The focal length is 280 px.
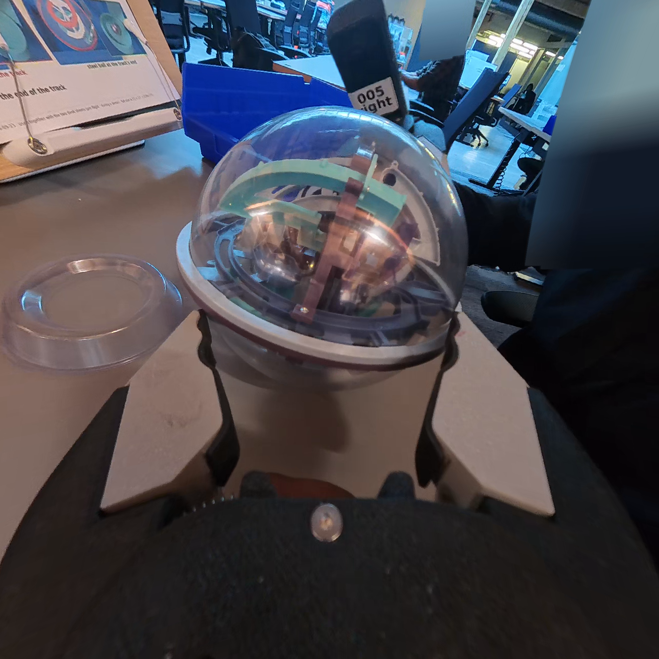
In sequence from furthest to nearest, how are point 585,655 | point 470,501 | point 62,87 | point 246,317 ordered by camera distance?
point 62,87
point 246,317
point 470,501
point 585,655

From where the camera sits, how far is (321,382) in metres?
0.129

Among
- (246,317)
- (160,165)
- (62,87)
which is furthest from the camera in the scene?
(160,165)

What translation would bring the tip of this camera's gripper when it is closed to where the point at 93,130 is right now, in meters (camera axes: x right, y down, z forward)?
(-0.231, -0.180, 0.118)

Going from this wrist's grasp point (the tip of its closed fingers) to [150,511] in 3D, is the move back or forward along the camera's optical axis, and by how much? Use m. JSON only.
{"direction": "back", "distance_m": 0.097}

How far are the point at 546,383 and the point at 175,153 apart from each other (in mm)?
568

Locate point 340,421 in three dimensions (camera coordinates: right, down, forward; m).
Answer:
(0.008, 0.065, 0.195)

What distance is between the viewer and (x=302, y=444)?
17.8 centimetres

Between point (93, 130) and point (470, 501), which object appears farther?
point (93, 130)

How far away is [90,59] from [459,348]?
448 millimetres

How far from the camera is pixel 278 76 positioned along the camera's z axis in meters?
0.459

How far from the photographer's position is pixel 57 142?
0.801 feet

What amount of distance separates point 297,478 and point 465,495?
0.409 ft

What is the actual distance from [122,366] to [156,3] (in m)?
4.011

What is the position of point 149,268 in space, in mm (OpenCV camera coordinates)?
(-143, -48, 220)

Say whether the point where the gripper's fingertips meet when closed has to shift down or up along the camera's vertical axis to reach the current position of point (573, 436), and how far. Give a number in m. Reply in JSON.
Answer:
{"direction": "down", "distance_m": 0.042}

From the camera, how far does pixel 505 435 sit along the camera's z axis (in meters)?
0.069

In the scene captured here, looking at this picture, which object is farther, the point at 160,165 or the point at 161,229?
the point at 160,165

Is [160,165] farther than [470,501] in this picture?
Yes

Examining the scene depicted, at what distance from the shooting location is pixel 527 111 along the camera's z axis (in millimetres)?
4795

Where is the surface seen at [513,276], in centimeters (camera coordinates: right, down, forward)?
(146.8, -41.9, 220.1)

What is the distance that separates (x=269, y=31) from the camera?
15.830 feet

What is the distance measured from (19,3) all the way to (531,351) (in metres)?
0.583

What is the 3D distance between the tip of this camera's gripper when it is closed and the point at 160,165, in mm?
377

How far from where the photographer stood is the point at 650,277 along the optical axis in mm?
218

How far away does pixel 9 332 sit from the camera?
17.6 centimetres

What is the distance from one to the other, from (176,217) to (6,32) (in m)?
0.174
